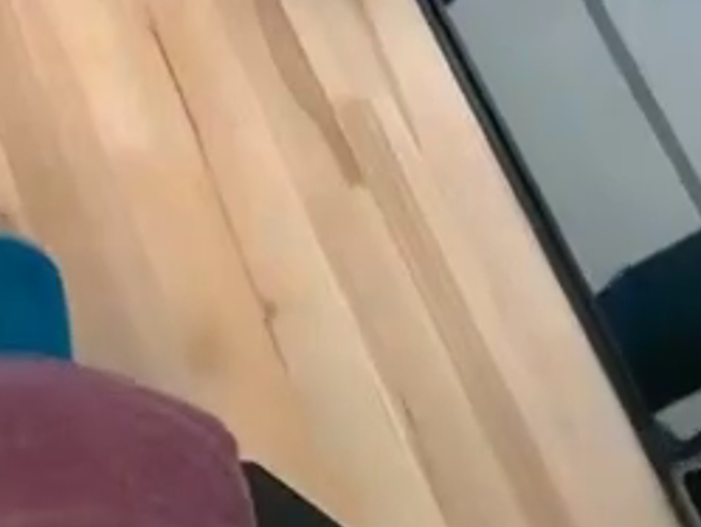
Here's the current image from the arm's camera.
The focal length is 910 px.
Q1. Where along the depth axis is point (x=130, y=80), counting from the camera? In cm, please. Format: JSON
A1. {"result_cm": 40.2}

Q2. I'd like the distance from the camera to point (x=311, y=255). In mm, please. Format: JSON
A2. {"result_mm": 420}

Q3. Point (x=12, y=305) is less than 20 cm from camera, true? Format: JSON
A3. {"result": false}

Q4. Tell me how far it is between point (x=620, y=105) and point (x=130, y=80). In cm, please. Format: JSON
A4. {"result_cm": 193.3}

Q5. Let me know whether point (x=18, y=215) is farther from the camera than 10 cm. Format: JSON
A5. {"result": true}

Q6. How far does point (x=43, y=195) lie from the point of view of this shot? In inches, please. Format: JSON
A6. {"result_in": 13.8}

